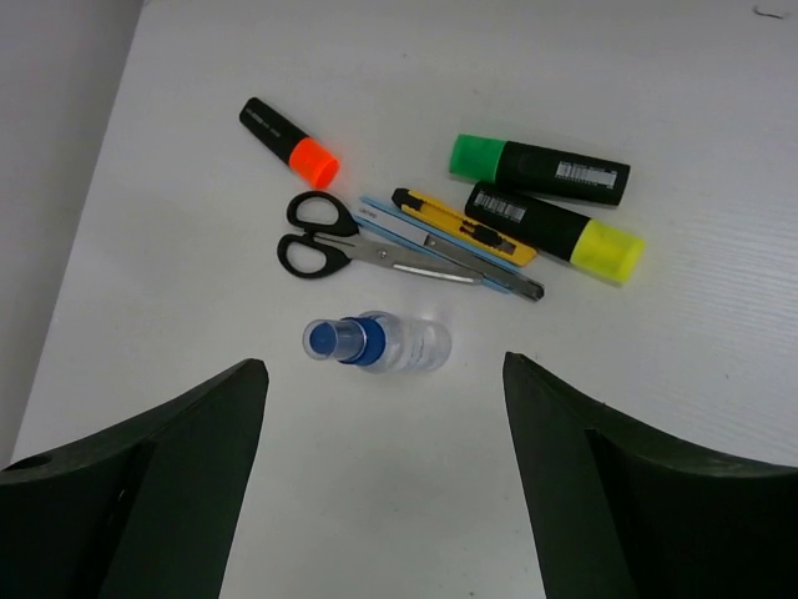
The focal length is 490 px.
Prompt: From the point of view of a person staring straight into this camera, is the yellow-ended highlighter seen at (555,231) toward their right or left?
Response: Left.

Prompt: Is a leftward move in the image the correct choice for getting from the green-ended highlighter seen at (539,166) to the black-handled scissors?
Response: Yes.

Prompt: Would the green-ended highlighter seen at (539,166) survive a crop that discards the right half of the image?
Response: No.

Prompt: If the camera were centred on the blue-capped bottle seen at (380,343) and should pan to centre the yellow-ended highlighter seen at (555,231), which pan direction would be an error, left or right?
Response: Left.

